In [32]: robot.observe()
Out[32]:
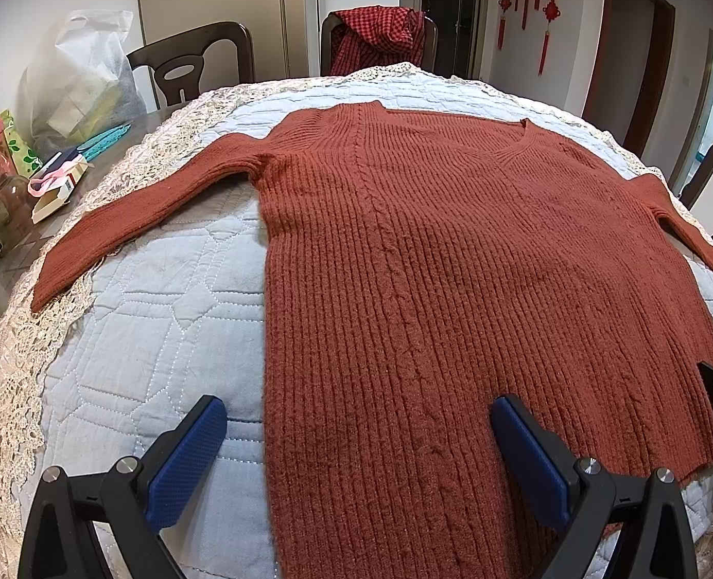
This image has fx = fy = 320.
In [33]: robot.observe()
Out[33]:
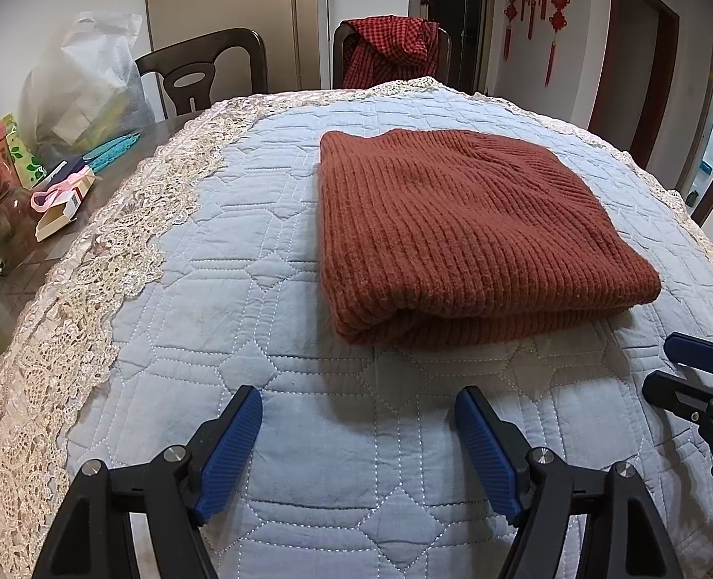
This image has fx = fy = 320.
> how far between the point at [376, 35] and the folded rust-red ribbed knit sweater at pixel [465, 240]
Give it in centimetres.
about 104.4 centimeters
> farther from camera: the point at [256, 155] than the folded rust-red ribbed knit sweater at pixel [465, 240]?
yes
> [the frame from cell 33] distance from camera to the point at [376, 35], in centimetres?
about 77.9 centimeters
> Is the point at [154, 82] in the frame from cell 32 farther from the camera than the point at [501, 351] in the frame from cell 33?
yes
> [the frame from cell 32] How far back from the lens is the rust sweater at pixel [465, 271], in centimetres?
about 14.1 centimeters
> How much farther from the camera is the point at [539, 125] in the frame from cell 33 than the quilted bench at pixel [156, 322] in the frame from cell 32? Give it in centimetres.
28.5 centimeters
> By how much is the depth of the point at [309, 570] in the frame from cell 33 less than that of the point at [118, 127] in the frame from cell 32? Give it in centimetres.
41.0 centimeters
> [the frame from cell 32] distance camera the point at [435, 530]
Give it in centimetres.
about 7.3 centimeters
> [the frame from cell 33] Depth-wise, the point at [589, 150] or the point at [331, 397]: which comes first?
the point at [331, 397]
